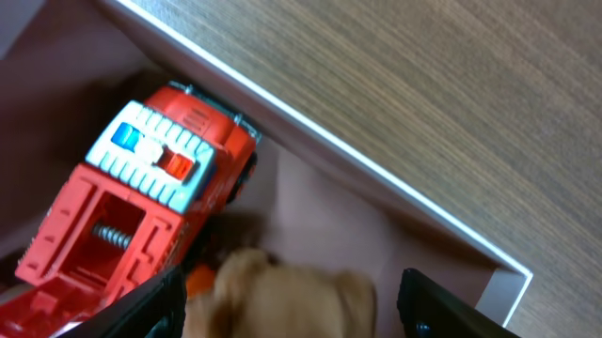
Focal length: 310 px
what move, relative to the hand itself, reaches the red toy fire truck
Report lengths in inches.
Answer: Left 1.9 inches / up 1.0 inches / forward 1.1 inches.
